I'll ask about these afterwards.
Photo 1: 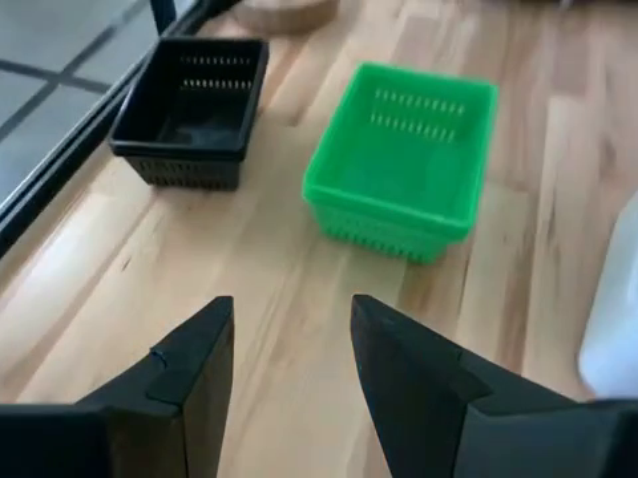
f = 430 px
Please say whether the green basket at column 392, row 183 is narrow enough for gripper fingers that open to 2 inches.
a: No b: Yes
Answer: a
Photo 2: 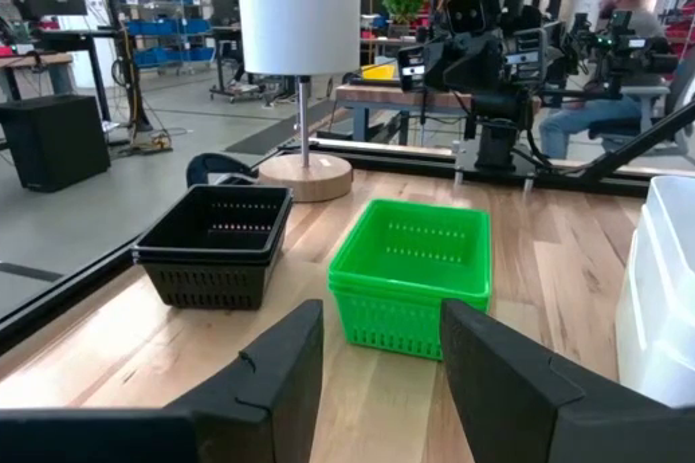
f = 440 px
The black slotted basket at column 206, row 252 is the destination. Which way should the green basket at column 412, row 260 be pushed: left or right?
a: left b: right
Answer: a
